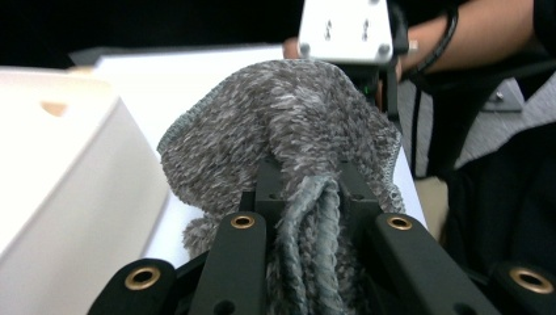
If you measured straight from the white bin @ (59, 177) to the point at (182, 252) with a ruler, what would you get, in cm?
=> Looks like 14.8 cm.
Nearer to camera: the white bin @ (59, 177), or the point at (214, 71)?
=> The white bin @ (59, 177) is closer to the camera.
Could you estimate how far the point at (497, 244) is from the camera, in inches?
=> 12.9 in, roughly.
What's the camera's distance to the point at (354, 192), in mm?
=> 82 mm from the camera.
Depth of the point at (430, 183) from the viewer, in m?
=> About 0.455 m.
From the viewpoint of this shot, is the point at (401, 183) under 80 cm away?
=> Yes
